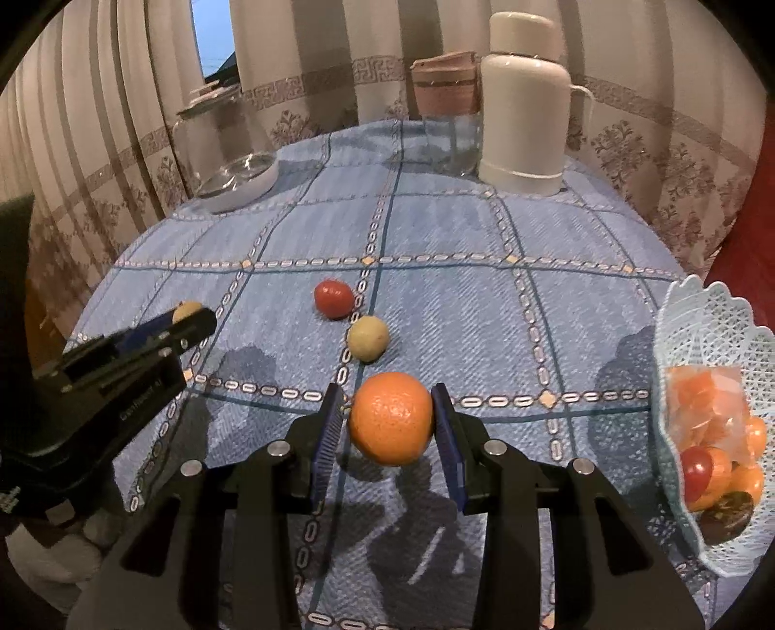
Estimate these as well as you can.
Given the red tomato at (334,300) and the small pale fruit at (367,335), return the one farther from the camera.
The red tomato
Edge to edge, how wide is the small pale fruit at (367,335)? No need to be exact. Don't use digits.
Twenty-seven millimetres
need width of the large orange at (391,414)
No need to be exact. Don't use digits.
Thirty millimetres
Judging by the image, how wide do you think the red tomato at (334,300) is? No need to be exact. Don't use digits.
Twenty-eight millimetres
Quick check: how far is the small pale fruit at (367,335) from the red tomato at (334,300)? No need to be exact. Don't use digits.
Forty-three millimetres
